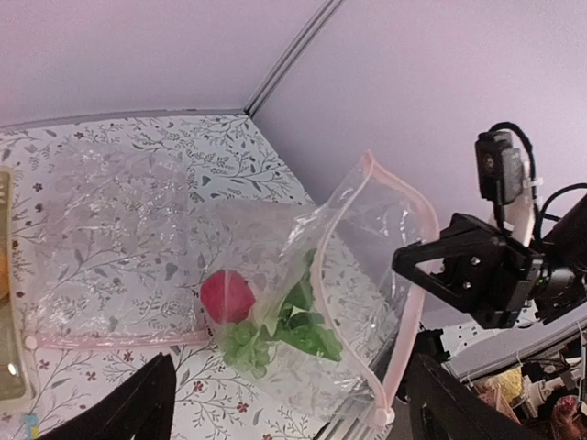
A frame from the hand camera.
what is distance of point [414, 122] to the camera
26.3 inches

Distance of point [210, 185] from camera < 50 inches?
Yes

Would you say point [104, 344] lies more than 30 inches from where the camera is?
No

